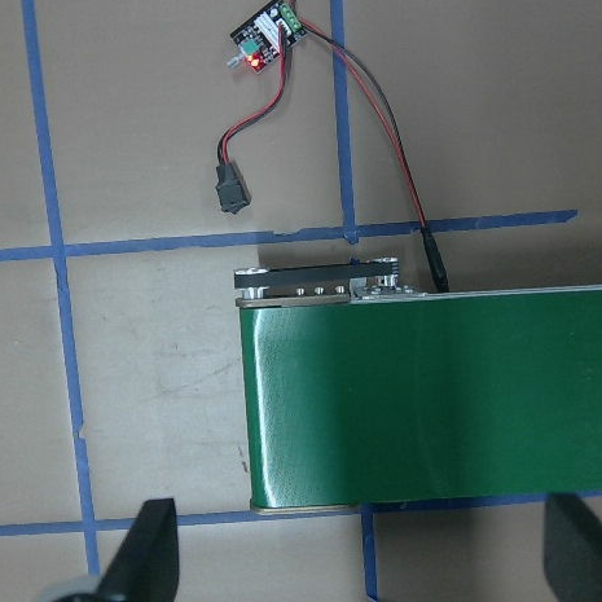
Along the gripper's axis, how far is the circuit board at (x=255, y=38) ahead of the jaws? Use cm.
33.3 cm.
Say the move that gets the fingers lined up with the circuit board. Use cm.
Left 5.6 cm, up 22.0 cm.
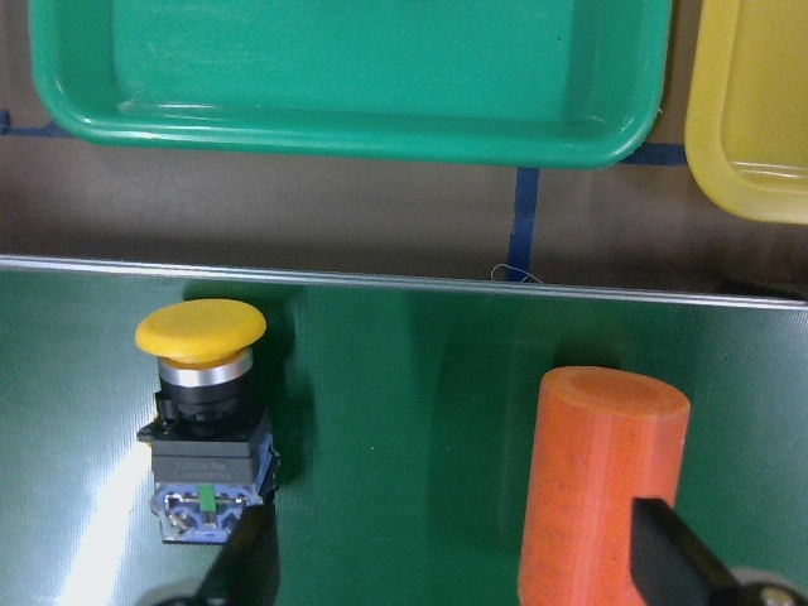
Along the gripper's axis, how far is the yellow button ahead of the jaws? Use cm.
2.6 cm.
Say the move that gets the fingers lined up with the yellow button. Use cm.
Left 7.4 cm, up 4.6 cm.
